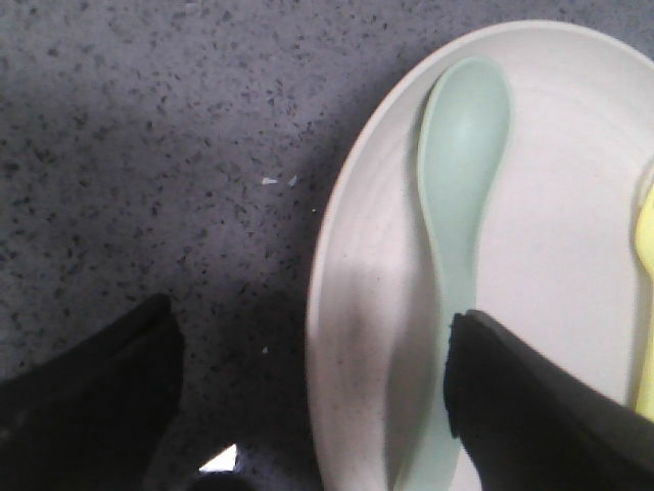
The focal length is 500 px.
how much deeper in the frame is the point at 307,217 than the point at 84,335
a) 3.3 centimeters
b) 5.9 centimeters
c) 10.4 centimeters
-> a) 3.3 centimeters
Is the point at 140,87 at a shallower depth than the point at 572,40?
a) No
b) Yes
-> b) Yes
Work out which of the point at 546,64 and the point at 150,438 is closer to the camera.
a) the point at 150,438
b) the point at 546,64
-> a) the point at 150,438
What's the distance from my viewpoint to the point at 165,476?
a) 9.1 centimeters
b) 32.7 centimeters
c) 21.3 centimeters
d) 13.9 centimeters
-> d) 13.9 centimeters
